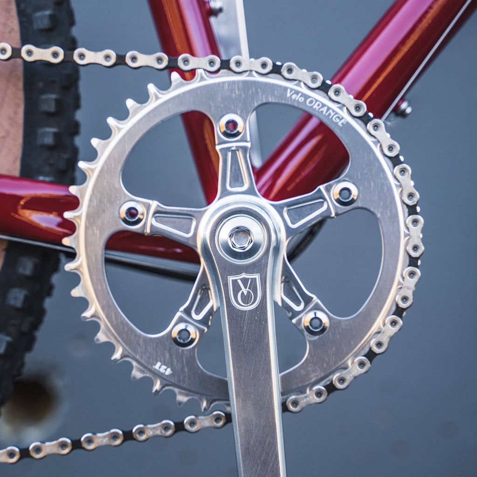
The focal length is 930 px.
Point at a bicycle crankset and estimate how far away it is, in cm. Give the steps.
Pixel: (250, 250)
Endpoints: (173, 76), (322, 399)
Apparent size = √((322 − 173)² + (399 − 76)²) = 356 px
Physical size ≈ 17.4 cm
Distance = focal length × physical size / apparent size = 930 × 17.4 / 356 = 45.5 cm
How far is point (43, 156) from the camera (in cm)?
51.4
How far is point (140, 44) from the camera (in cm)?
57.7
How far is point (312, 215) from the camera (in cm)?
45.7
